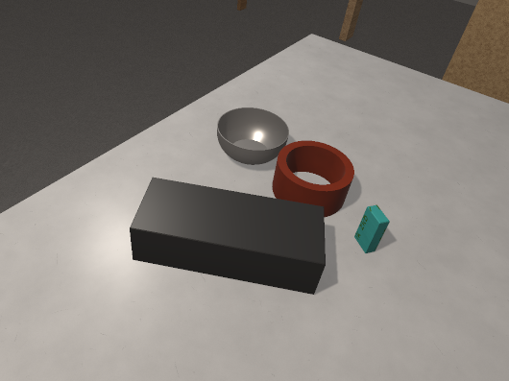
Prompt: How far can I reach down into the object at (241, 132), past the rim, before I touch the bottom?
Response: 4.4cm.

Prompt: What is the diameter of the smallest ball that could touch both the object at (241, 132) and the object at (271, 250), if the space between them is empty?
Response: 8.7cm.

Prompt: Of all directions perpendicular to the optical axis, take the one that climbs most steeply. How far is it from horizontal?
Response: 46 degrees.

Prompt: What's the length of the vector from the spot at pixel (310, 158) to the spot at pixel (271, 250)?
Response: 19.9cm.

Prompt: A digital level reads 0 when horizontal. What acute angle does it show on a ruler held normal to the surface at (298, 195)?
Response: 0 degrees.

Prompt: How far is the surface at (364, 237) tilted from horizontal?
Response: 90 degrees.

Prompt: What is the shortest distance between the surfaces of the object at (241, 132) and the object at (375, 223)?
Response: 14.1cm.

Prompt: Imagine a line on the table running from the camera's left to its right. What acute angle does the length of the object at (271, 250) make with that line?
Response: 6 degrees.

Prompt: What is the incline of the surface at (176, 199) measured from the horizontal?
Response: 0 degrees.

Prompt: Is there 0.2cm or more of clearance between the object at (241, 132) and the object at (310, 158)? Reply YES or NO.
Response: YES.

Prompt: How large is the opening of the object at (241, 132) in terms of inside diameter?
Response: 10.0cm.

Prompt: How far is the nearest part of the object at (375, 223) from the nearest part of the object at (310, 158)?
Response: 4.0cm.

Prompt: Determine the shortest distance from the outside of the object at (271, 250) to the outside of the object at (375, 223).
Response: 5.0cm.

